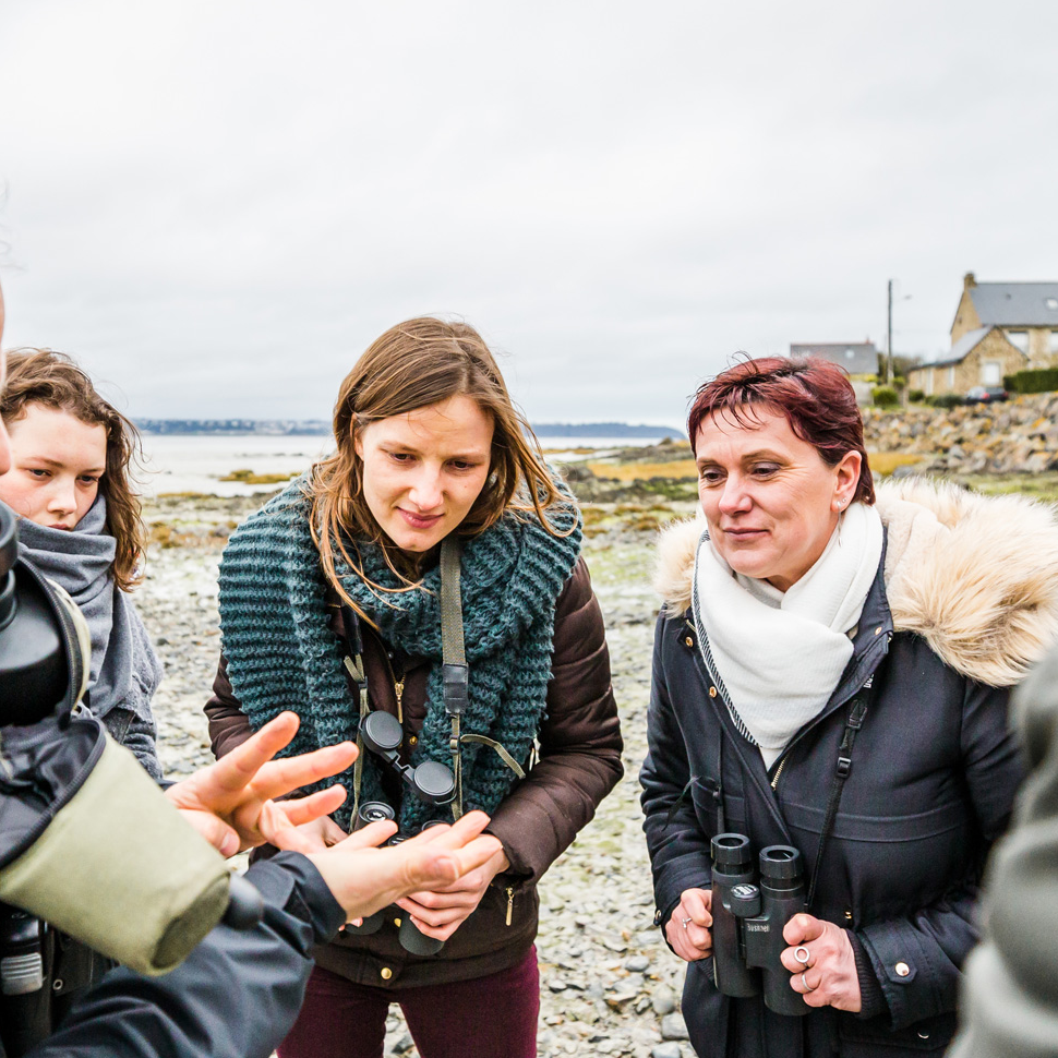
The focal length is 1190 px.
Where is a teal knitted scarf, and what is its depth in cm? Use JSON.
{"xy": [410, 624], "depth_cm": 127.1}
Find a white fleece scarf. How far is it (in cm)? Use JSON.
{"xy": [785, 630], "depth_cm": 112.4}
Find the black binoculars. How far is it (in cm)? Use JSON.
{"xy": [756, 921], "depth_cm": 107.1}
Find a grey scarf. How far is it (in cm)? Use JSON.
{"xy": [105, 626], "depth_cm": 139.3}
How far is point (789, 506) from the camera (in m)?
1.20
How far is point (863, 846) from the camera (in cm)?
109.0
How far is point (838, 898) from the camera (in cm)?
111.0
